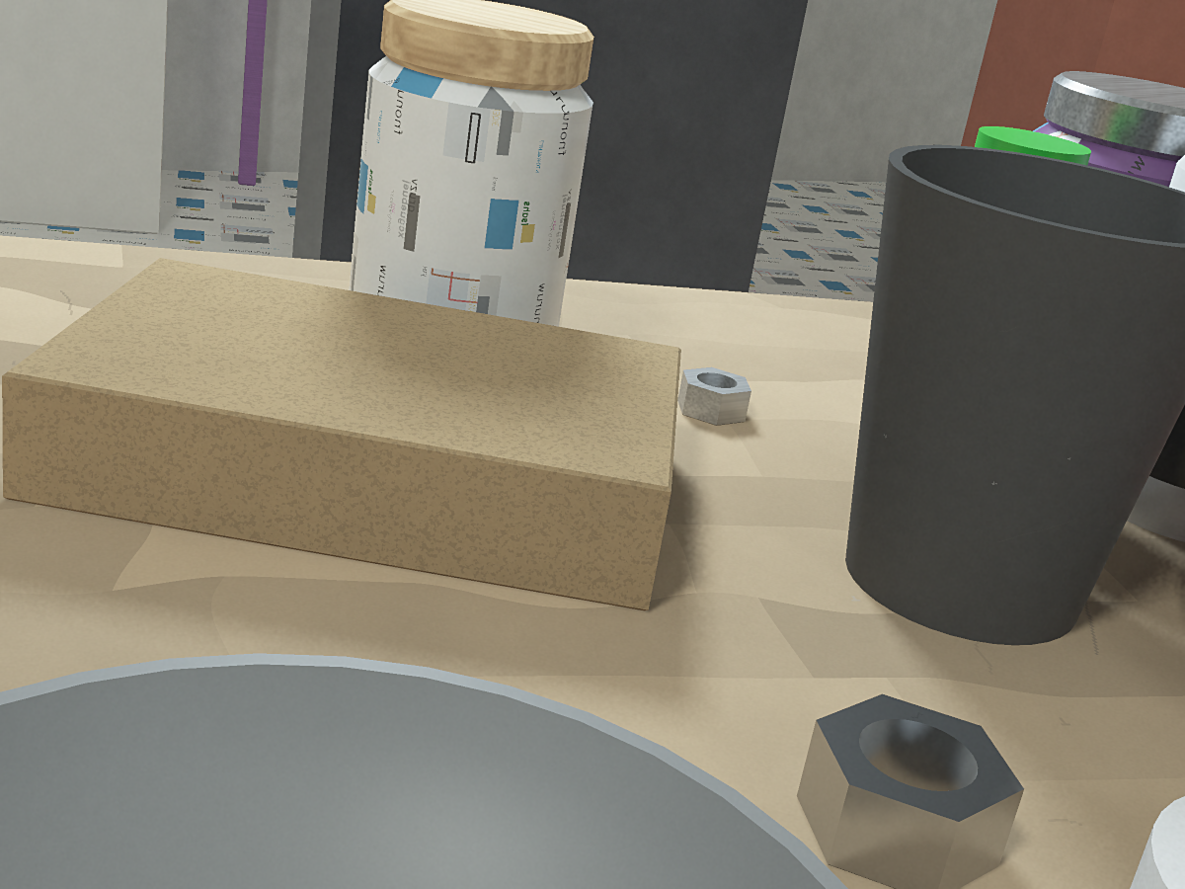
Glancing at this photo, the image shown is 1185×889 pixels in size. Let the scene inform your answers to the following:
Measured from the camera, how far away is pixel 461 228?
396 mm

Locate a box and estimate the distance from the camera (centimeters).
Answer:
[355, 430], 31.1 centimeters

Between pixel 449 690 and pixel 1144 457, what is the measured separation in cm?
17.3

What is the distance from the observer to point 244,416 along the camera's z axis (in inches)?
12.19

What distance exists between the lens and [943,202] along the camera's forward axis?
0.975 feet

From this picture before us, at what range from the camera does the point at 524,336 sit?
1.255ft

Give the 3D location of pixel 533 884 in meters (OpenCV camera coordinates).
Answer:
(-0.009, 0.064, 0.212)

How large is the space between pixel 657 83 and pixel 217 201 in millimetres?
1754

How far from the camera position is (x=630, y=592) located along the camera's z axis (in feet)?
1.044

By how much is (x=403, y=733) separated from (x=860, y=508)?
0.510ft

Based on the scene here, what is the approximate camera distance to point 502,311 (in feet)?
1.341

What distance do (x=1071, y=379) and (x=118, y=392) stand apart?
0.200m

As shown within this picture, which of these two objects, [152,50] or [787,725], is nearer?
[787,725]

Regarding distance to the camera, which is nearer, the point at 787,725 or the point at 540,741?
the point at 540,741

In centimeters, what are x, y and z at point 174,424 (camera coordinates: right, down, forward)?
(-9.0, -0.4, 31.1)

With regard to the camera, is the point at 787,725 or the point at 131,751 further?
the point at 787,725

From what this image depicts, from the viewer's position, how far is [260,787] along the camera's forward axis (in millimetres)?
216

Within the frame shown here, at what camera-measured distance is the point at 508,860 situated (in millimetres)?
214
